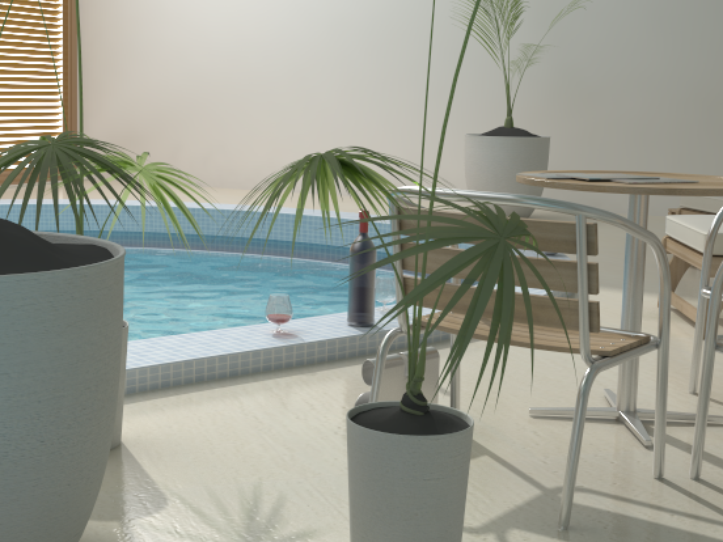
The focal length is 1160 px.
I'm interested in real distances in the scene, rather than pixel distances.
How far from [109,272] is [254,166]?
920 centimetres

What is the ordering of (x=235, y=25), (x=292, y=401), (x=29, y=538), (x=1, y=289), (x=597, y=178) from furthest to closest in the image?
(x=235, y=25), (x=292, y=401), (x=597, y=178), (x=29, y=538), (x=1, y=289)

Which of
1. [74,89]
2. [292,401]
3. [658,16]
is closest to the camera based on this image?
[292,401]

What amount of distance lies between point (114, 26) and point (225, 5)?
51.6 inches

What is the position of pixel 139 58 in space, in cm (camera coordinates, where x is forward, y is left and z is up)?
(1152, 224, 215)

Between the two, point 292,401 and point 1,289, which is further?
point 292,401

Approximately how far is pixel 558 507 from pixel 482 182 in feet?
21.1

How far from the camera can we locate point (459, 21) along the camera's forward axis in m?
10.2

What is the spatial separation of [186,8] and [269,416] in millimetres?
8500

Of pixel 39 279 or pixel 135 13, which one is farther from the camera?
pixel 135 13

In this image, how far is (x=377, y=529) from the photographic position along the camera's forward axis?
2220 mm

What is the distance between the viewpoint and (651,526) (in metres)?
2.68

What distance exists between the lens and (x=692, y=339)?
15.7ft

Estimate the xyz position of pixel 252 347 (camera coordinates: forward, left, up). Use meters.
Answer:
(3.96, 0.37, -0.26)

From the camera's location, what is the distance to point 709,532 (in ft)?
8.76

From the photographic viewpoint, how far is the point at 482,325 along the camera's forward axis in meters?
3.06

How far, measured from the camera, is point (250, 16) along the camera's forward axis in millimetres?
10973

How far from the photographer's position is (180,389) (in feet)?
12.1

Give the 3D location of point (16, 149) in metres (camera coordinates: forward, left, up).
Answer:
(2.67, 0.81, 0.28)

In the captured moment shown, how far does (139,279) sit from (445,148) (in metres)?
3.91

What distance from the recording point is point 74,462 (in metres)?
2.02

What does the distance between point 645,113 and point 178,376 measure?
6835 mm

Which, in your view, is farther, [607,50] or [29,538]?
[607,50]
